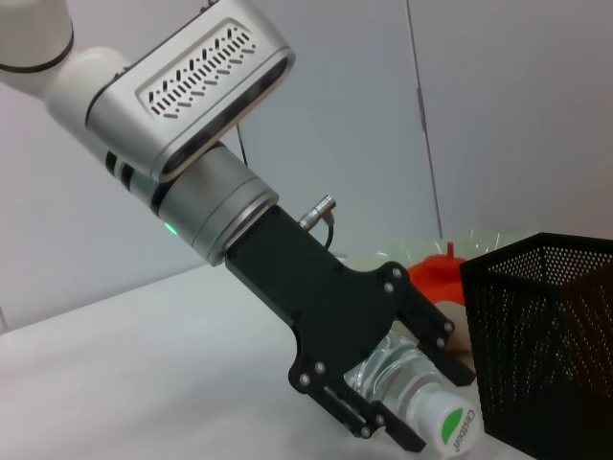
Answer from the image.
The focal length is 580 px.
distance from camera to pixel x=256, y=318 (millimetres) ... 644
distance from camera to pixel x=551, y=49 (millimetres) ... 494
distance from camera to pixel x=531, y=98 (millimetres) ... 522
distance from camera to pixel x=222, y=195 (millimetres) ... 281
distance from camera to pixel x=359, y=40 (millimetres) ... 675
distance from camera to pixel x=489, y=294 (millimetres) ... 321
